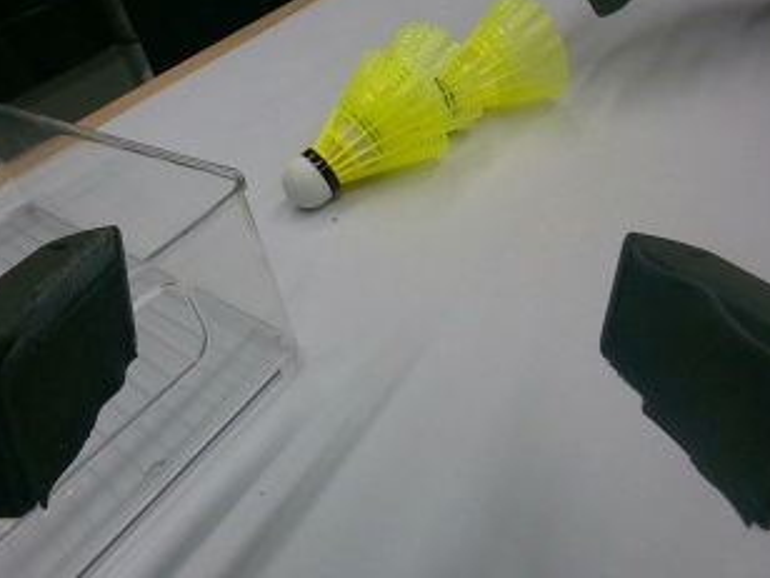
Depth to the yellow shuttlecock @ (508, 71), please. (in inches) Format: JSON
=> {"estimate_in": 12}
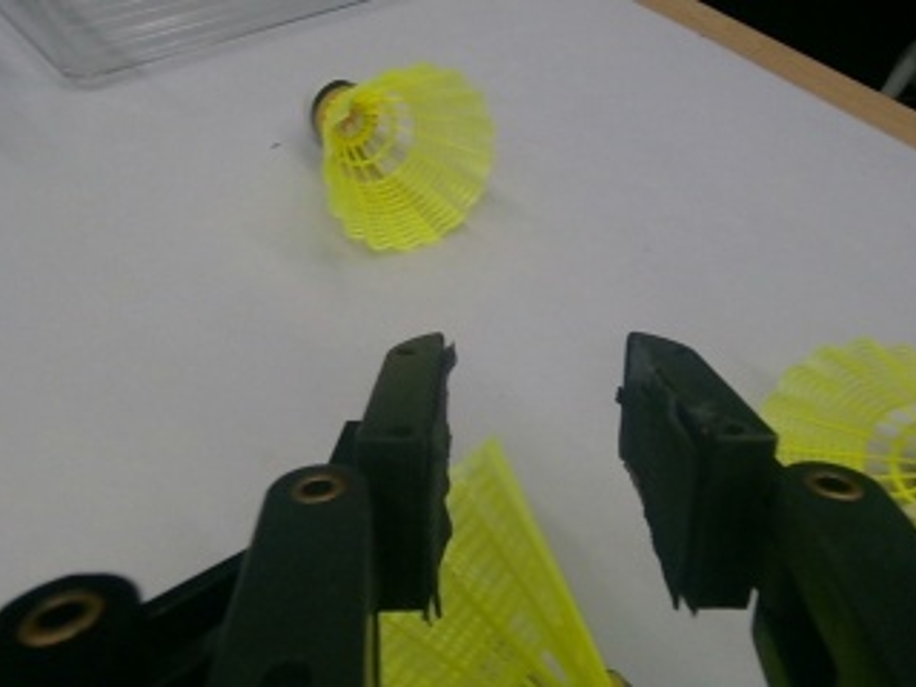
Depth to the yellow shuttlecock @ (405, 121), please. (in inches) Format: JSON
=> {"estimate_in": 9}
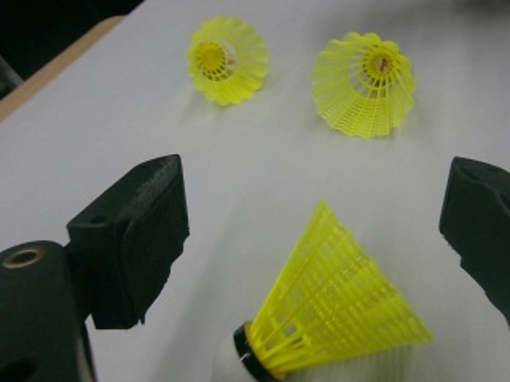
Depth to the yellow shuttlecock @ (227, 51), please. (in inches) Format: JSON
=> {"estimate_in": 11}
